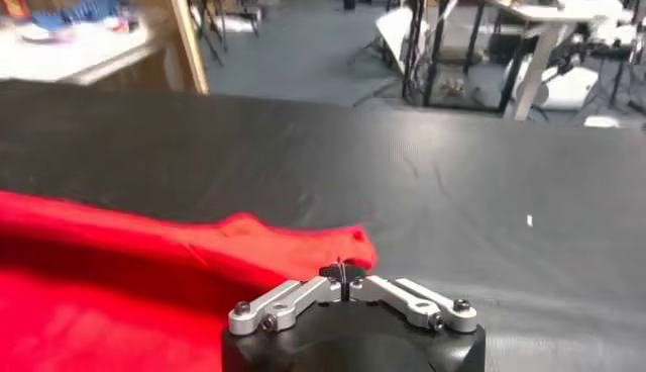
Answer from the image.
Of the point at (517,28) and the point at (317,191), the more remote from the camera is the point at (517,28).
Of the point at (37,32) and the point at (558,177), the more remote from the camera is the point at (37,32).
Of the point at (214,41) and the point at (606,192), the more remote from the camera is the point at (214,41).
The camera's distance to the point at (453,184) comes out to 39.3 cm.
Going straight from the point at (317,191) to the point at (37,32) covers 97.0 cm.
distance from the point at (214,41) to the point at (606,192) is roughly 414.9 cm
